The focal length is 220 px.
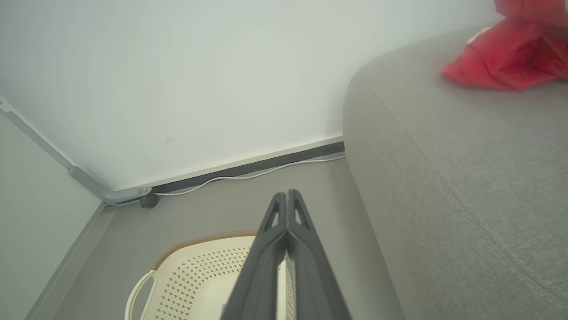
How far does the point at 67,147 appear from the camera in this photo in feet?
2.51

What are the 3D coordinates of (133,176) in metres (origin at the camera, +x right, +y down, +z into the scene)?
(-0.605, 0.001, 0.885)

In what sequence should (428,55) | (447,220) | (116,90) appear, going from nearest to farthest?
(447,220) → (428,55) → (116,90)

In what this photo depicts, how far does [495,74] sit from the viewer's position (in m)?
0.22

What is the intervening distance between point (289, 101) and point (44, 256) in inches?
35.77

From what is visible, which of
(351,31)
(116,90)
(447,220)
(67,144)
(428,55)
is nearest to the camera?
(447,220)

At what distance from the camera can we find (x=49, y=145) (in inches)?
28.73

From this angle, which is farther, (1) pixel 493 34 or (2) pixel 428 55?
(2) pixel 428 55

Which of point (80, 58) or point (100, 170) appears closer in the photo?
point (80, 58)

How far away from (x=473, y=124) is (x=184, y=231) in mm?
790

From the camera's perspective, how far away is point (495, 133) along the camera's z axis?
0.20m

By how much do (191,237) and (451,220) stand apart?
28.08 inches

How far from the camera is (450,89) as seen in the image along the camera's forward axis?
266 mm

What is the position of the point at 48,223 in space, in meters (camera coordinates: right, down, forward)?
(-0.761, 0.154, 0.678)

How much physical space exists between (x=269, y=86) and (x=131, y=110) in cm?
44.2

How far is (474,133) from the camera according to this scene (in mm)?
212

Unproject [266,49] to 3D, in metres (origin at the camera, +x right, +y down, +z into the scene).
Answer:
(-0.042, -0.337, 0.579)

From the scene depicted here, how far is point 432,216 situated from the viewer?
21.1 centimetres

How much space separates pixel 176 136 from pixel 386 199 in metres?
0.71

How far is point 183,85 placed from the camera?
25.12 inches

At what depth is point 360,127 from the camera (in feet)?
1.31

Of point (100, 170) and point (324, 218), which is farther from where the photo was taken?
point (100, 170)

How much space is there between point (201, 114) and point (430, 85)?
62.4cm
